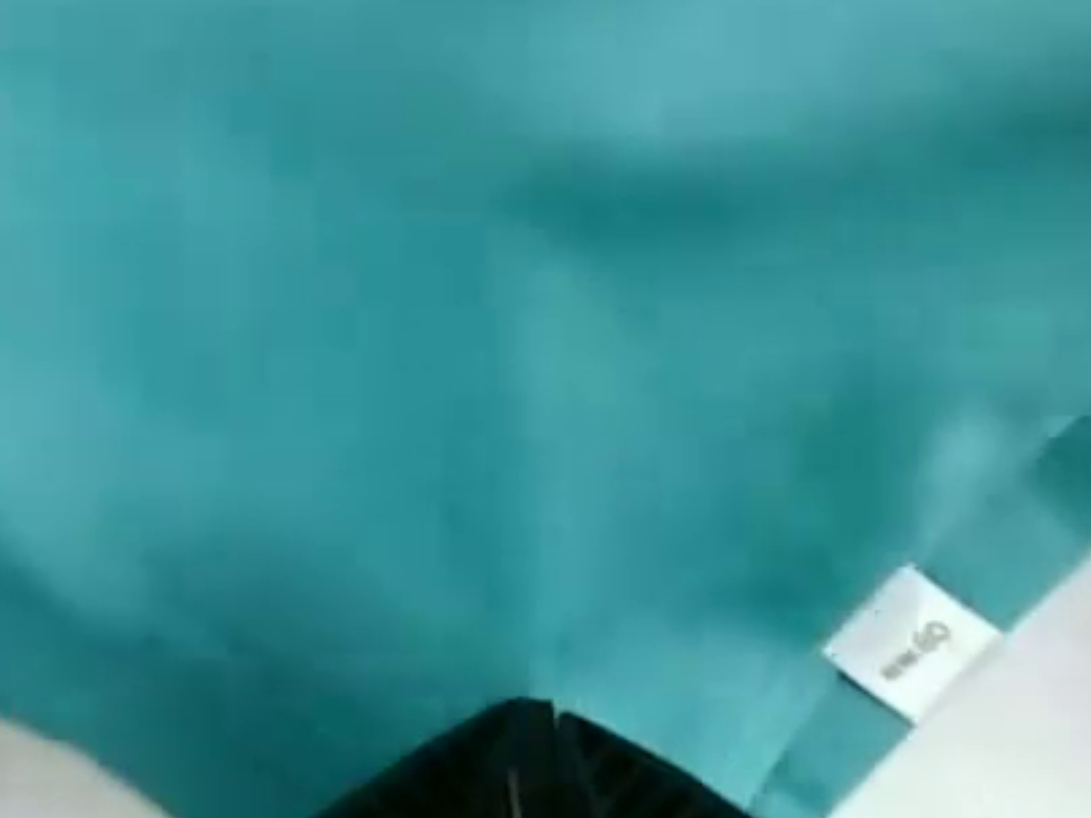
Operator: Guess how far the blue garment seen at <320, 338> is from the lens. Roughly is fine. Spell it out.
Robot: Twelve centimetres
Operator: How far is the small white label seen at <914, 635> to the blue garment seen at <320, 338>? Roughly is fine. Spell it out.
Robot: Seven centimetres
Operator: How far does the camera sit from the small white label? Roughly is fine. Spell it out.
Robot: Fourteen centimetres
